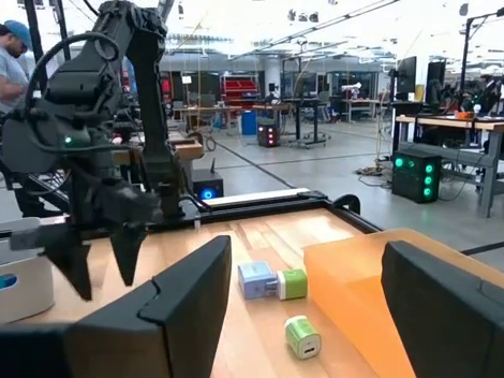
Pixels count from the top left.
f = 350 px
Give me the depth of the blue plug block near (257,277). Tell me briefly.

The z-distance from the camera to the blue plug block near (257,277) is 0.485 metres.

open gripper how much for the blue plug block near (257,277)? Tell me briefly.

For the blue plug block near (257,277), the width is 0.049 metres.

